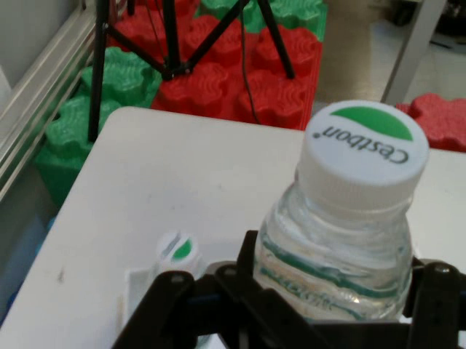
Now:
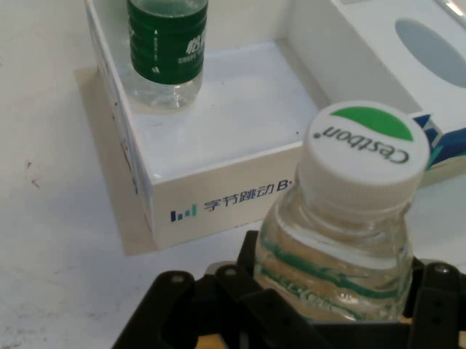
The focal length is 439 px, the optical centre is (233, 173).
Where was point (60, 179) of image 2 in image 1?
out of view
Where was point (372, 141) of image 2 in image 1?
moved
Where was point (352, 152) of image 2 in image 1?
moved
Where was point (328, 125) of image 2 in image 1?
moved
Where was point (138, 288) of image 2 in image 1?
out of view
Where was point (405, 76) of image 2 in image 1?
out of view
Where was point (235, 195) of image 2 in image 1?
out of view
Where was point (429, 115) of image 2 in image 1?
out of view
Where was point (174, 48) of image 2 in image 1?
out of view
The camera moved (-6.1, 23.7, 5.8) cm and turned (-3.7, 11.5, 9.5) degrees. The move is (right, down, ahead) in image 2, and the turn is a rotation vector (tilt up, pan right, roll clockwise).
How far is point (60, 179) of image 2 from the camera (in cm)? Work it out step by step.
Same point in image 1: out of view, so can't triangulate
Depth ≈ 34.0 cm
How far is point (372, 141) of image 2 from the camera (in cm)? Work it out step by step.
Same point in image 1: it moved, so can't triangulate
Depth ≈ 13.3 cm
